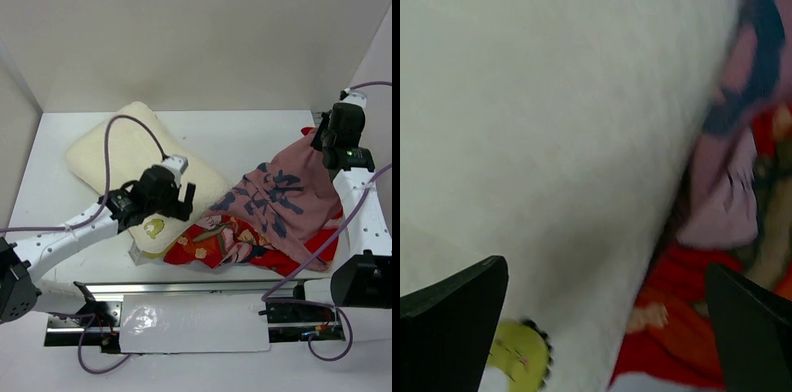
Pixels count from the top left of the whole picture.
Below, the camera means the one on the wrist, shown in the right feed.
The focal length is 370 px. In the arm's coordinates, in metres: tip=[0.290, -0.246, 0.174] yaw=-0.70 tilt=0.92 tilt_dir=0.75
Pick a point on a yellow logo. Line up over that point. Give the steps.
Yellow logo: pixel (517, 375)
Where the gripper would land: (593, 258)
Gap right in the image ≈ -0.042 m
Gap up in the image ≈ -0.064 m
Image right, in the arm's axes = (cos(yaw), sin(yaw)) = (cos(-0.70), sin(-0.70)) = (0.765, -0.644)
Image up, in the arm's axes = (-sin(yaw), cos(yaw)) = (0.644, 0.765)
Move = gap right × image right + gap up × image up = -0.042 × (0.765, -0.644) + (-0.064) × (0.644, 0.765) = (-0.073, -0.022) m
New position = tip + move = (0.290, -0.246) + (-0.073, -0.022) = (0.217, -0.268) m
Length of the move = √((-0.073)² + (-0.022)²) = 0.076 m
Lined up before the move (within 0.02 m)? 0.076 ≥ 0.02, so no
